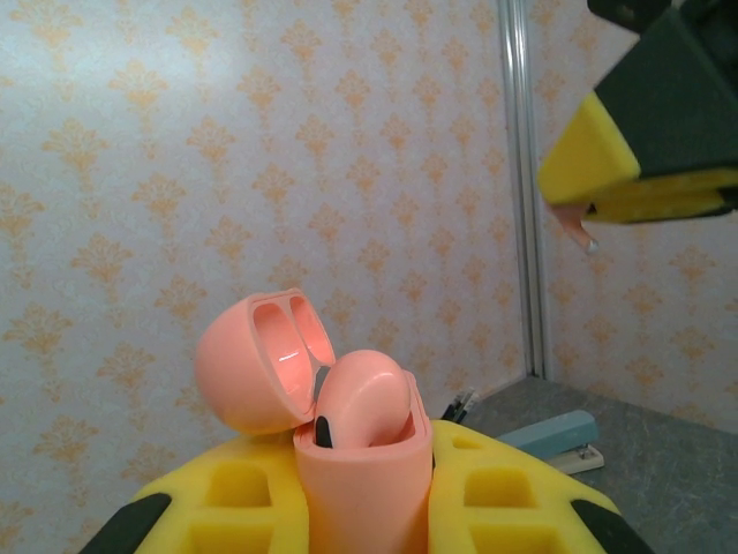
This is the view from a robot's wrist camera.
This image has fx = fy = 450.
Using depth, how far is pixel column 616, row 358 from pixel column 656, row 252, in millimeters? ~201 mm
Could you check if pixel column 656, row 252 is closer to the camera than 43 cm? no
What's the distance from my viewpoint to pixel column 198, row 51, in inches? Depth: 21.1 in.
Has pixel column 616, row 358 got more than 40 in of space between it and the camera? no
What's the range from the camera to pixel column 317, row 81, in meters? Around 0.622 m.
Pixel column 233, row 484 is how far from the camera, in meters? I'd estimate 0.071 m.
